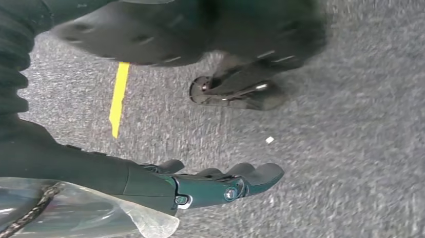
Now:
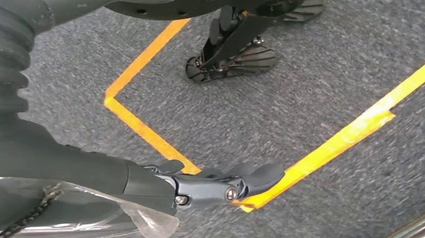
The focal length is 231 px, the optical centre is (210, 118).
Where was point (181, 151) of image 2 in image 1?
hidden
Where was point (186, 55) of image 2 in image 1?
[192, 72]
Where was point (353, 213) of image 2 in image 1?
out of view
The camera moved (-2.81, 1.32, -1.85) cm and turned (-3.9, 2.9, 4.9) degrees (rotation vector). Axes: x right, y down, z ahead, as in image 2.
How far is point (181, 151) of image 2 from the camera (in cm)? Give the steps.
Same point in image 1: hidden, so can't triangulate
Estimated depth: about 61.4 cm
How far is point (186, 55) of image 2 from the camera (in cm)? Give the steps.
Same point in image 1: (192, 72)
Lens distortion: small
With the camera's turn undone = (192, 72) rotated by (3.9, -2.9, -4.9) degrees = (175, 57)
Shift in x = 175 - 186 = -11 px
Pixels from centre = 175 - 210 = -35 px
Depth = (focal length * move right - pixels from centre * move ahead) / shift = (231 * (-2.81) - (-35) * (-1.85)) / (-11) = (-649.11 - 64.75) / (-11) = -713.86 / (-11) = 64.9 cm
